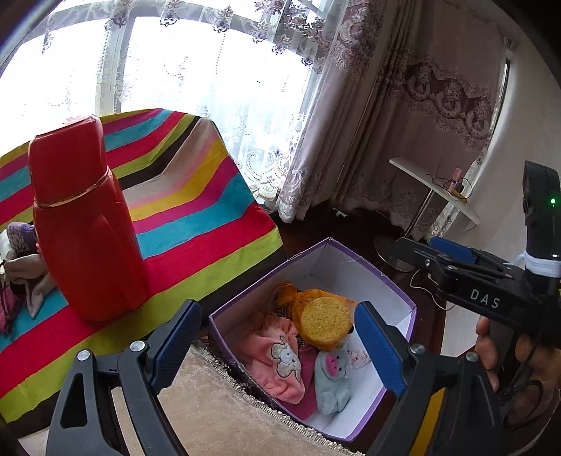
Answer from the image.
more distant: the spot at [288, 300] or the spot at [241, 178]:
the spot at [241, 178]
more distant: the spot at [187, 404] or the spot at [203, 110]:
the spot at [203, 110]
the spot at [212, 166] depth:
0.427 m
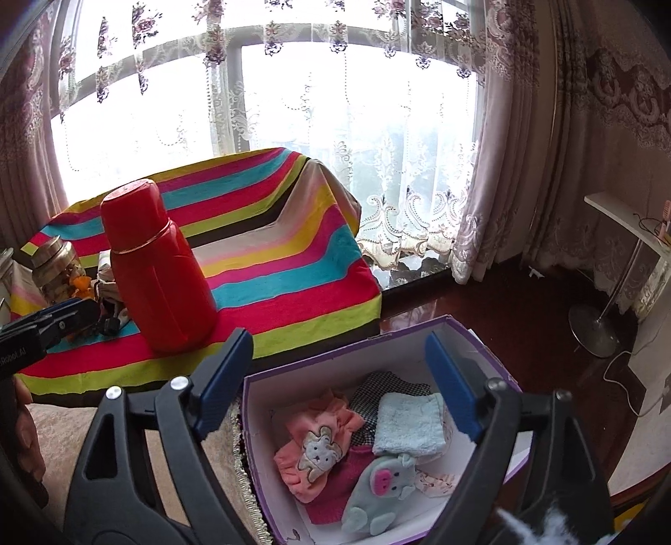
more distant: the spot at [462, 415] or the spot at [478, 99]:
the spot at [478, 99]
more distant: the spot at [430, 76] or the spot at [460, 393]:
the spot at [430, 76]
the spot at [139, 382] depth:
0.253 m
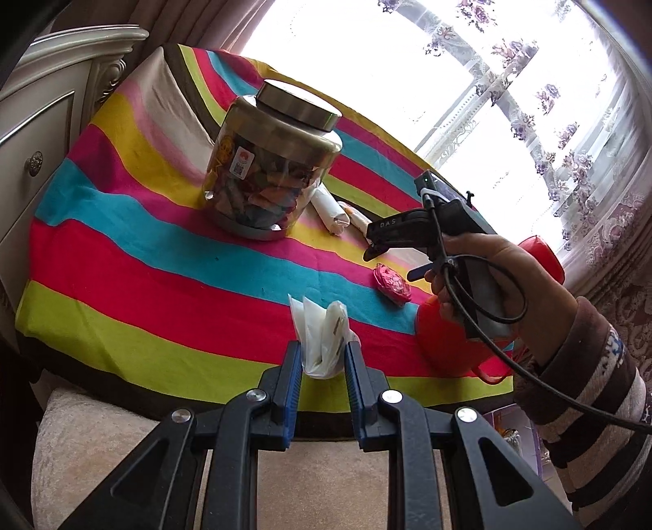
more distant: the spot at [517, 181] or the spot at [519, 289]:
the spot at [517, 181]
more distant: the spot at [457, 248] or the spot at [498, 232]:
the spot at [498, 232]
the spot at [417, 144] depth:
0.622 m
